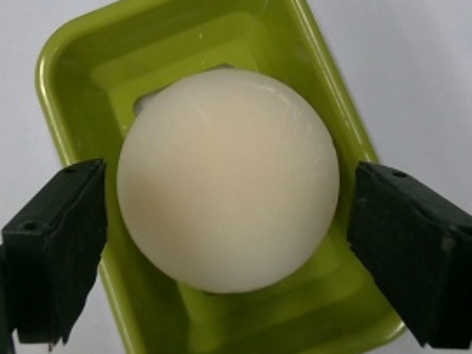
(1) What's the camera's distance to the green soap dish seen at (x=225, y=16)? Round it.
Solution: 14 cm
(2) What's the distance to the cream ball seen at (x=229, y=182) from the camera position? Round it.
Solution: 10 cm
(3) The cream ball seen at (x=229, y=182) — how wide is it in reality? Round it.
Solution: 6 cm
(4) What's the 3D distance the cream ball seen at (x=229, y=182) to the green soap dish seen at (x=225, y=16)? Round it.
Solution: 7 cm
